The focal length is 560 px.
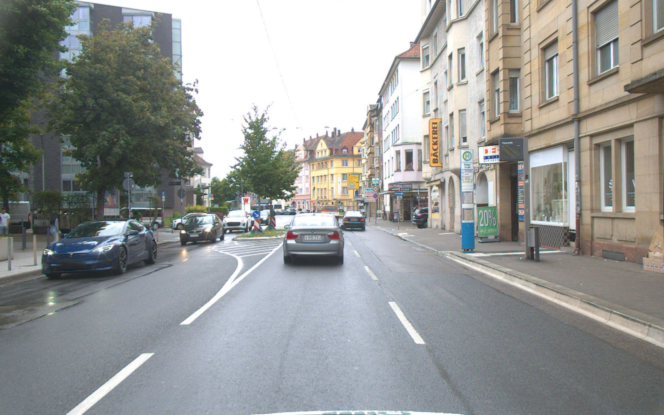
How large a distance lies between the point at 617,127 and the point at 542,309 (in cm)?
754

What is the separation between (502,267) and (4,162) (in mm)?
34902

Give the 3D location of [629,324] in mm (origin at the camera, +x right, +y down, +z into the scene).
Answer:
(4126, 1622, 7893)

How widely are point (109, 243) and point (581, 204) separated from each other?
533 inches

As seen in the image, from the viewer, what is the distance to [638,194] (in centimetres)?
1378

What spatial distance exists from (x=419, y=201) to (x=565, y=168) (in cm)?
3610

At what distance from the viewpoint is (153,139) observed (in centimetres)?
2999

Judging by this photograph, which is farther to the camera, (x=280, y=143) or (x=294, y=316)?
(x=280, y=143)

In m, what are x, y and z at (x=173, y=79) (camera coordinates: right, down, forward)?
(-9.56, -6.97, 32.58)

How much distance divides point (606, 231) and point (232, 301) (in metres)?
11.1

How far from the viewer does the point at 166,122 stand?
28500 mm

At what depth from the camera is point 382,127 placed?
77.7 metres

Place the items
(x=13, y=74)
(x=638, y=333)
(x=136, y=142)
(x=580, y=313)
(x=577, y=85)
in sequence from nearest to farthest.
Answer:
1. (x=638, y=333)
2. (x=580, y=313)
3. (x=577, y=85)
4. (x=13, y=74)
5. (x=136, y=142)

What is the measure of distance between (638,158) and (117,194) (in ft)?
95.9

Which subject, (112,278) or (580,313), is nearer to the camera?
(580,313)

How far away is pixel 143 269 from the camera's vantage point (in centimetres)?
1581

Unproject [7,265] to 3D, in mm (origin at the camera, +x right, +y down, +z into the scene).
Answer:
(-10861, 1908, 18351)

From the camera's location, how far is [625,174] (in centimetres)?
1490

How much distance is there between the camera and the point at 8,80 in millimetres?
25332

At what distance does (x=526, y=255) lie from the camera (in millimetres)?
16086

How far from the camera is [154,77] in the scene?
101 ft

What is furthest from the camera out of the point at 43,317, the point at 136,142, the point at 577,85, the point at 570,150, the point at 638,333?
the point at 136,142

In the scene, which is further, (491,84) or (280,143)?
(280,143)
